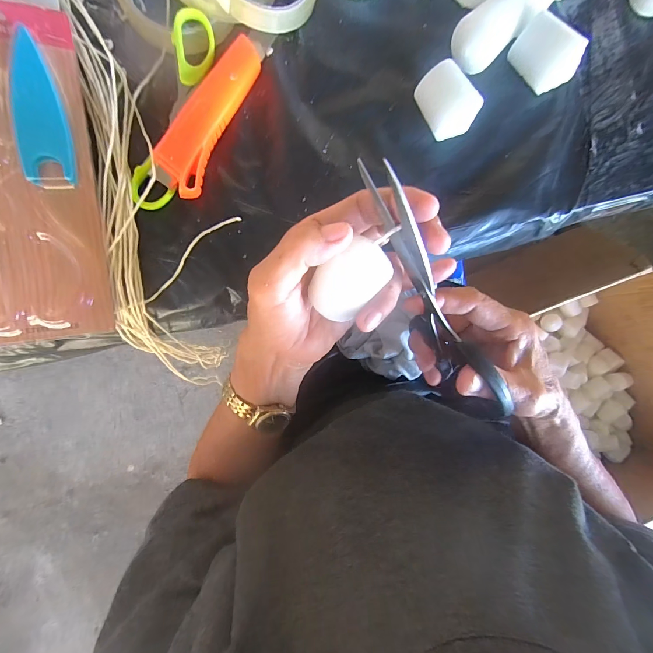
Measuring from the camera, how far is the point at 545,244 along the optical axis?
26.61 inches

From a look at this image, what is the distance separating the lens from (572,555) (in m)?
0.172

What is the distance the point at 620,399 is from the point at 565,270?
303 mm

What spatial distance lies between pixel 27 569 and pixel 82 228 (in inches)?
52.94

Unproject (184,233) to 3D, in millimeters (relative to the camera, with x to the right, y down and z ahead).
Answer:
(-115, -76, 264)

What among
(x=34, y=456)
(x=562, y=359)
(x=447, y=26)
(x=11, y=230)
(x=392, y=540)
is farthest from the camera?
(x=34, y=456)

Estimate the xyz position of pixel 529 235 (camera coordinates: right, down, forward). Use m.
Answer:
(0.181, -0.081, 0.290)

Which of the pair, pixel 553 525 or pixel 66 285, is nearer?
pixel 553 525

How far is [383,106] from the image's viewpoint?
0.880 feet

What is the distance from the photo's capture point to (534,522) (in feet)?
0.609

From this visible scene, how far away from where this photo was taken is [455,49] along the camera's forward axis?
0.854 feet

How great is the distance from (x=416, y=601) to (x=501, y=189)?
0.942 ft

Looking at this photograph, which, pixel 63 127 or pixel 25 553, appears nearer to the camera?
pixel 63 127

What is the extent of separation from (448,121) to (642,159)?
18.2cm

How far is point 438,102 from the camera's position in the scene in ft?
0.816

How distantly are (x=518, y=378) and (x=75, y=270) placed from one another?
0.314 metres

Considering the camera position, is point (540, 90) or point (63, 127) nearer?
point (63, 127)

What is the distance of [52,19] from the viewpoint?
242 millimetres

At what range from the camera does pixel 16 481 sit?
99.7 centimetres

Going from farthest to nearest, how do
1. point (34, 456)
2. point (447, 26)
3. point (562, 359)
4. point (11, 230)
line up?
1. point (34, 456)
2. point (562, 359)
3. point (447, 26)
4. point (11, 230)

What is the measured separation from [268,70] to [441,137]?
15.5 cm

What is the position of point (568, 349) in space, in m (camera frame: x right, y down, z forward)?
(0.538, 0.051, 0.723)

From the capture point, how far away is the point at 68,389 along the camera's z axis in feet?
3.189
